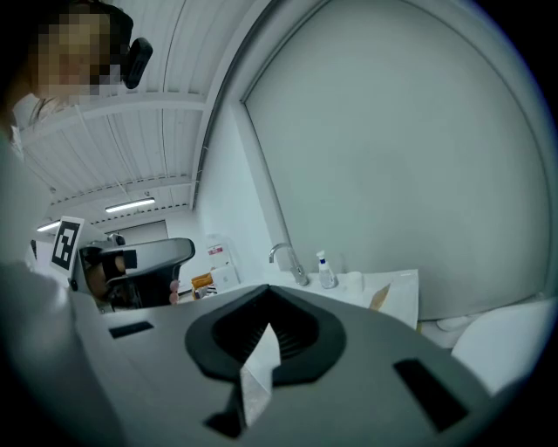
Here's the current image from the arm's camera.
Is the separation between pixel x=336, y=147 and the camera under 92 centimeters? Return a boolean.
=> true
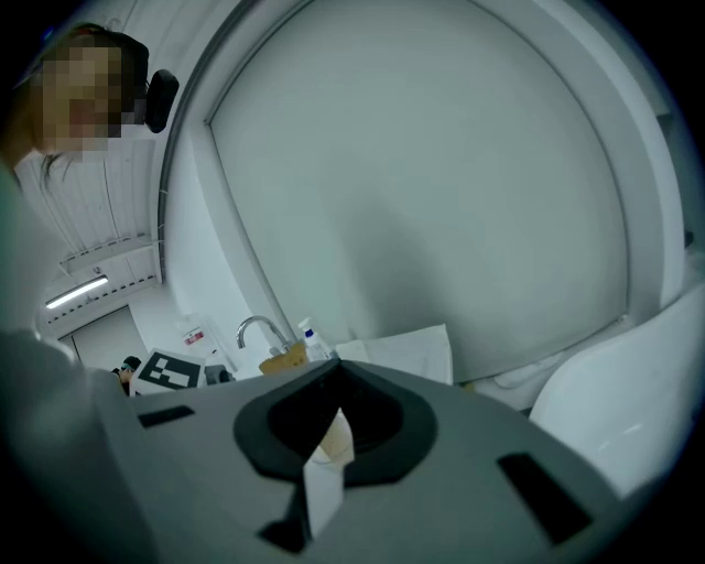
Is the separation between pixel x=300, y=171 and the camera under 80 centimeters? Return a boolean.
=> true
